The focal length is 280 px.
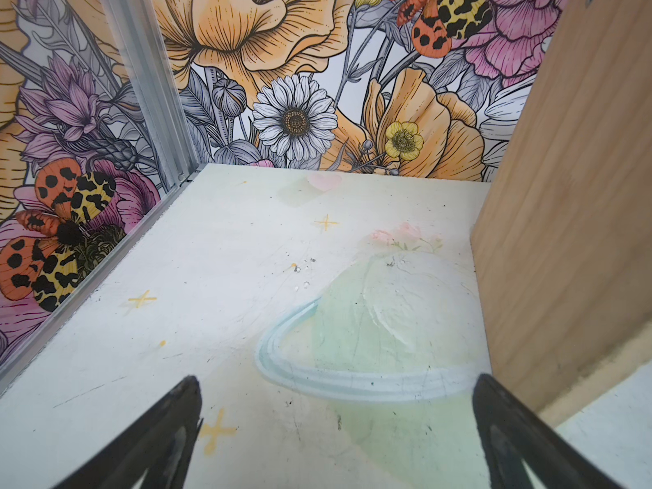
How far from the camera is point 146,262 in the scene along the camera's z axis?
291 mm

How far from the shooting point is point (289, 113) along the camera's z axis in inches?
16.40

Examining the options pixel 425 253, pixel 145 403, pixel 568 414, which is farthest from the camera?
pixel 425 253

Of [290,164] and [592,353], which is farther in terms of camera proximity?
[290,164]

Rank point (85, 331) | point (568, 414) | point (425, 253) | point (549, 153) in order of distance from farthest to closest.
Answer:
point (425, 253), point (85, 331), point (549, 153), point (568, 414)

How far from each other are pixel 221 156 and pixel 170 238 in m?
0.21

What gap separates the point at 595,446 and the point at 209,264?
1.079 feet

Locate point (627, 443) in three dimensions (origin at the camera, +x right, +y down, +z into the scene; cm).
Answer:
(19.6, 12.0, 17.4)

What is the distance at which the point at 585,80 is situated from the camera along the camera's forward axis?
5.85 inches

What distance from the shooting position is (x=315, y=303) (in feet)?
0.83

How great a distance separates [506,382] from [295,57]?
1.333 ft

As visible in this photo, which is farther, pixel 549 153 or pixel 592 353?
pixel 549 153

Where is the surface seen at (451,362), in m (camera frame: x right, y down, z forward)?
(0.097, 0.085, 0.211)

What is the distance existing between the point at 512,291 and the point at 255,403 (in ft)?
0.64

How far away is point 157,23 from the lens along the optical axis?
14.33 inches

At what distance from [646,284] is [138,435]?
0.17m

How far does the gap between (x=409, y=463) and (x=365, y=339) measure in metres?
0.08

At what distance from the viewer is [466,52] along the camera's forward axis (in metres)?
0.34

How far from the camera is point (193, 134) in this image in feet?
1.50

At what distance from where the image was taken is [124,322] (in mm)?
242

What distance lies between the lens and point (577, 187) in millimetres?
142

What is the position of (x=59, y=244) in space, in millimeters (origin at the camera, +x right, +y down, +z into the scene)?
(-278, 0, 303)
